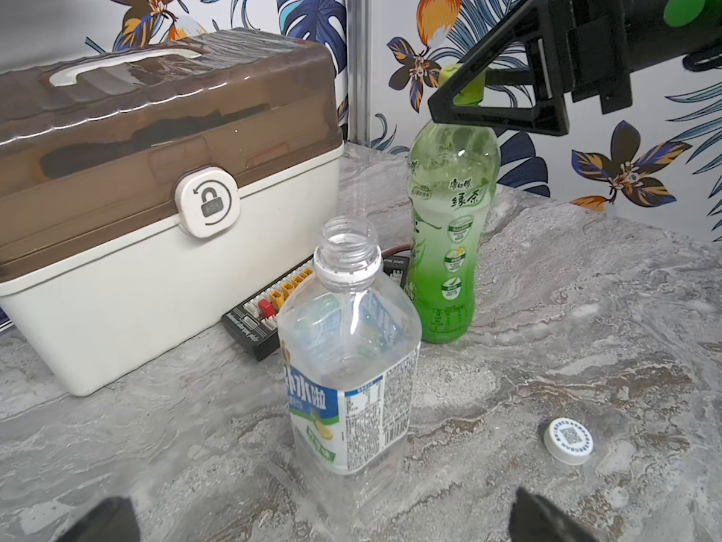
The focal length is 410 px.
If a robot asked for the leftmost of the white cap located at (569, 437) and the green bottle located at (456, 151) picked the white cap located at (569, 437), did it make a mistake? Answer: yes
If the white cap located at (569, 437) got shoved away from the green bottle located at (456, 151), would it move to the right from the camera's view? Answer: yes
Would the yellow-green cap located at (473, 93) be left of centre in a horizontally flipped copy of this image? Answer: yes
